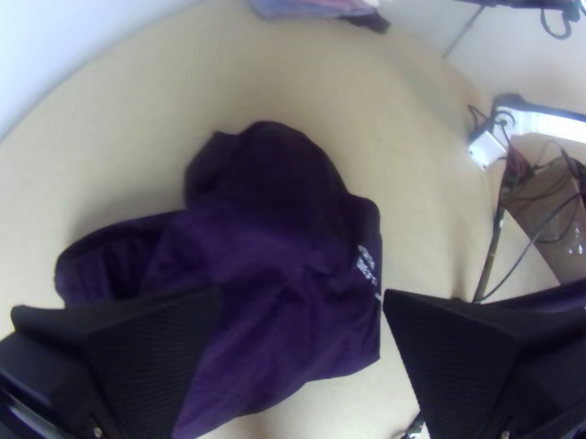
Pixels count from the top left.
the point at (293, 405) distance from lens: 0.25 metres
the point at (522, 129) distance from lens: 0.34 metres
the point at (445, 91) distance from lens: 0.51 metres
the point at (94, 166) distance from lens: 0.30 metres
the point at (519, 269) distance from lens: 0.38 metres
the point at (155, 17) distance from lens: 0.45 metres
